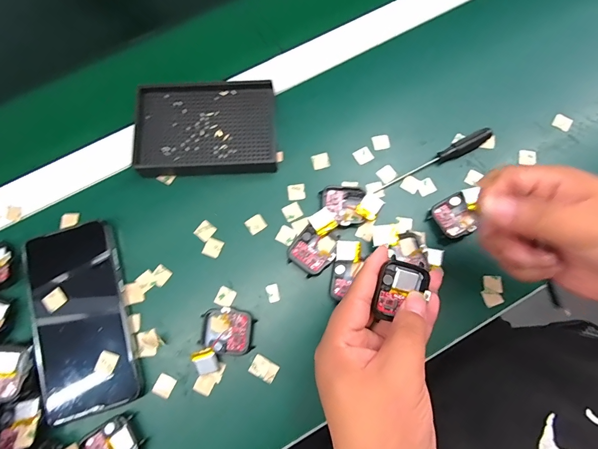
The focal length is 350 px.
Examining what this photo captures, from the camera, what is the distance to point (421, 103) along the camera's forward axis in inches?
15.04

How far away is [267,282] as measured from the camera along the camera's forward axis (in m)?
0.332

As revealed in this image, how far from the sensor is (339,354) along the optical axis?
231 millimetres

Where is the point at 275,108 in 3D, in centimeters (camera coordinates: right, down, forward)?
(-2.5, -11.9, 36.6)

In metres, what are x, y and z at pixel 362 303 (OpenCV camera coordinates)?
(0.044, 0.054, 0.244)

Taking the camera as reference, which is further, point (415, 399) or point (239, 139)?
point (239, 139)

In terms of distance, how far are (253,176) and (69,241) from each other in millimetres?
179

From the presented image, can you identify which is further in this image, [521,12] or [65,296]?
[521,12]

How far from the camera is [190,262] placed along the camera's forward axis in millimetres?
335

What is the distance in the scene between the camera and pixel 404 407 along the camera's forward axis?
204mm

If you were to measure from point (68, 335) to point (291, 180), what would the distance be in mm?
243

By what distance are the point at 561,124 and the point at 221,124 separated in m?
0.351

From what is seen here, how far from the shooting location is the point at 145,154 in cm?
34.4

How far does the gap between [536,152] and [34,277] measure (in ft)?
1.615

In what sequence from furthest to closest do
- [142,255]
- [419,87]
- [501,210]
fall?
[419,87] → [142,255] → [501,210]

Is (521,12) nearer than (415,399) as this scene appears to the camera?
No

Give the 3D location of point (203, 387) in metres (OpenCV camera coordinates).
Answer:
(-0.083, 0.141, 0.307)

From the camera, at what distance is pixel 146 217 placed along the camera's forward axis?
346 mm

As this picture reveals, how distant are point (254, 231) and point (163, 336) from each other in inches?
4.92

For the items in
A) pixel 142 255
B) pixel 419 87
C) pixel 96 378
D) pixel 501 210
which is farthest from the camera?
pixel 419 87

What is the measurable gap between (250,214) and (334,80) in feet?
0.576

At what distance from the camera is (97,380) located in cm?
29.6

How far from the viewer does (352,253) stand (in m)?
0.321
